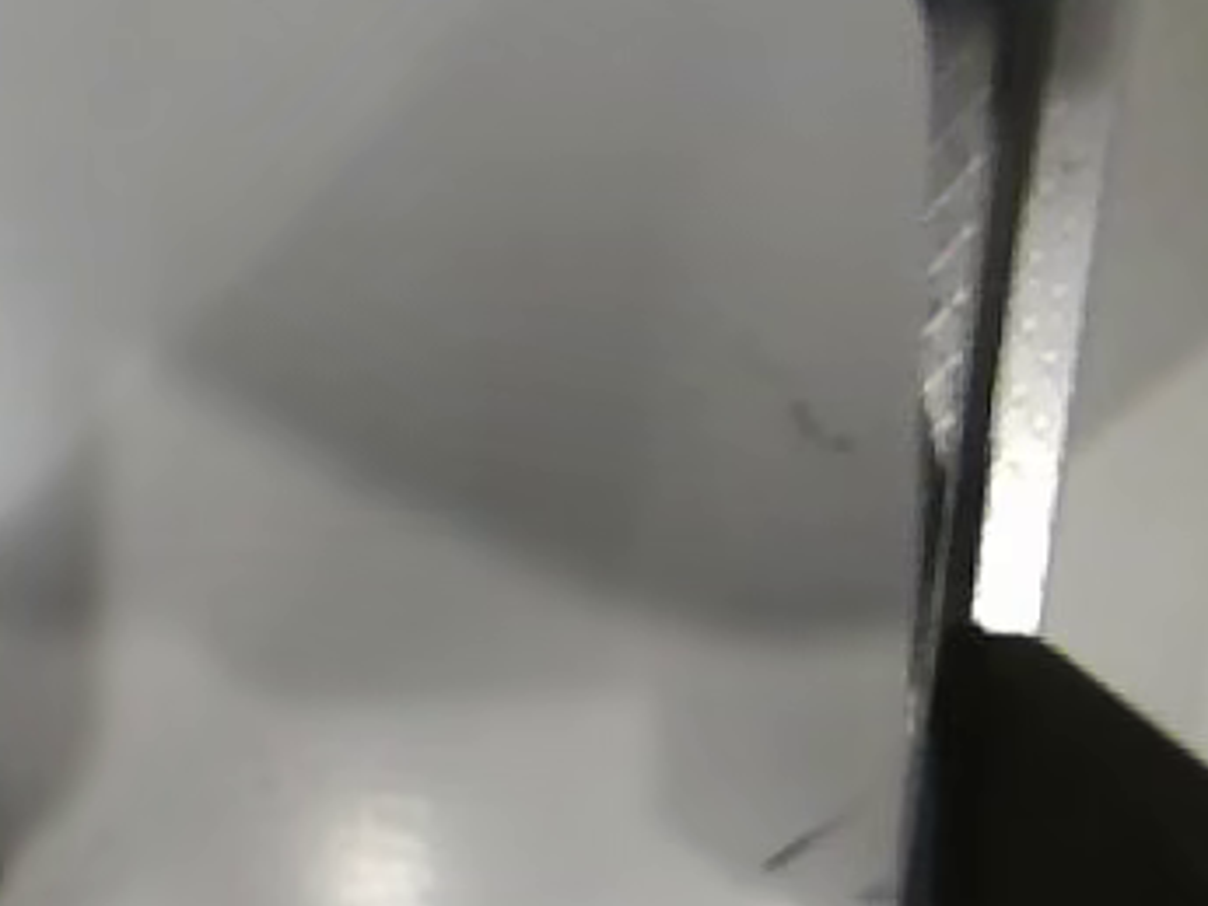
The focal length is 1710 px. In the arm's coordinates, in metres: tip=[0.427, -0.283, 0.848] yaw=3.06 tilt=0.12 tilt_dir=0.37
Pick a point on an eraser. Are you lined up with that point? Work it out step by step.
Eraser: at (386, 561)
Where the gripper would land: (443, 747)
Offset right in the picture ~ -0.003 m
Offset up in the picture ~ 0.023 m
Picture right, in the arm's axes = (cos(yaw), sin(yaw)) = (cos(3.06), sin(3.06)) = (-0.997, 0.082)
Picture up, in the arm's axes = (-sin(yaw), cos(yaw)) = (-0.082, -0.997)
Move = offset right * picture right + offset up * picture up = -0.003 * (-0.997, 0.082) + 0.023 * (-0.082, -0.997) = (0.001, -0.023) m
New position = tip + move = (0.427, -0.283) + (0.001, -0.023) = (0.428, -0.306) m
Length of the move = sqrt(0.001**2 + (-0.023)**2) = 0.023 m
Lined up (within 0.02 m)? 0.023 >= 0.02, so no
